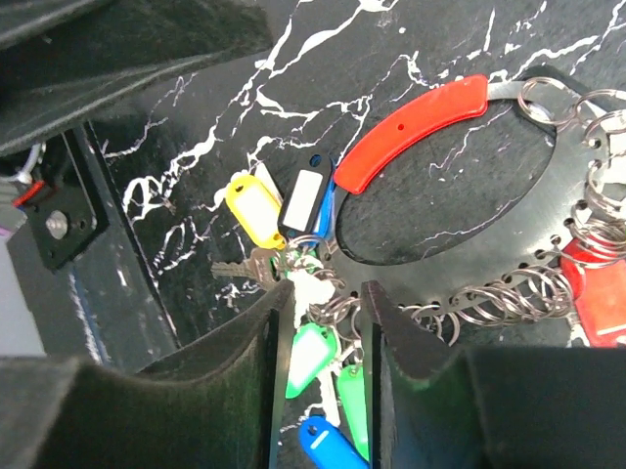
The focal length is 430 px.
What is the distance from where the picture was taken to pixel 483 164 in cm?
18.0

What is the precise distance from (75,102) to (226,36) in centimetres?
4.2

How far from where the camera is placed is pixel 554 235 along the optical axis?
0.525 feet

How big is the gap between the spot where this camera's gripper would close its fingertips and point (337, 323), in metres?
0.07

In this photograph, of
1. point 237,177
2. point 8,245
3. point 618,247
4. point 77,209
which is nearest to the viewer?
point 618,247

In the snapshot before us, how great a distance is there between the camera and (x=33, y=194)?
33.6cm

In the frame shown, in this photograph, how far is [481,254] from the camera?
6.81 inches

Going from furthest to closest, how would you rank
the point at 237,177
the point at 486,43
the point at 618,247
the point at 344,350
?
1. the point at 237,177
2. the point at 344,350
3. the point at 486,43
4. the point at 618,247

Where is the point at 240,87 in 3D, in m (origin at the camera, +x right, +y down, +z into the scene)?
(-0.041, -0.085, 0.249)

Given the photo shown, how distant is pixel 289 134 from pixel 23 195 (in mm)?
234

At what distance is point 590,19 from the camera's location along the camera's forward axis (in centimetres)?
16.1

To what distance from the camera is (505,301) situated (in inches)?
6.80

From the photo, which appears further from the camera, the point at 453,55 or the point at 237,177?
the point at 237,177

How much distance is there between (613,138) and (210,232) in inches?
8.15

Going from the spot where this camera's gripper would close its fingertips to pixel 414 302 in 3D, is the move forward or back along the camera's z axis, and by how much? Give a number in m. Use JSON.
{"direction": "forward", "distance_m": 0.040}

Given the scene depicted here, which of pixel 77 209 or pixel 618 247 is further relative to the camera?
pixel 77 209

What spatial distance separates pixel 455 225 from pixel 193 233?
15.7 cm

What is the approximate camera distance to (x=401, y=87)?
20.0 centimetres

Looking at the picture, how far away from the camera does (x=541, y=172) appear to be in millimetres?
169

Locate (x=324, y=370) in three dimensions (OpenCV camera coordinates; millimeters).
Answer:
(6, 70, 216)

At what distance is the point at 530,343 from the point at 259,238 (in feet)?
0.45

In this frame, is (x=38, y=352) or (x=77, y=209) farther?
(x=38, y=352)

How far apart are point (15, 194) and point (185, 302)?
8.08 inches

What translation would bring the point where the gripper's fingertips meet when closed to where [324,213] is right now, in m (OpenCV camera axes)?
(0.001, -0.029, 0.061)

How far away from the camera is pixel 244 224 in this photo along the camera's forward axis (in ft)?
0.76

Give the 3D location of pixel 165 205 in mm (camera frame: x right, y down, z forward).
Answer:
(-92, -18, 276)

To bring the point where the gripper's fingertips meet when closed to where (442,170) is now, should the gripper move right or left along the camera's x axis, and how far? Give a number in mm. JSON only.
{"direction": "right", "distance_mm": 54}
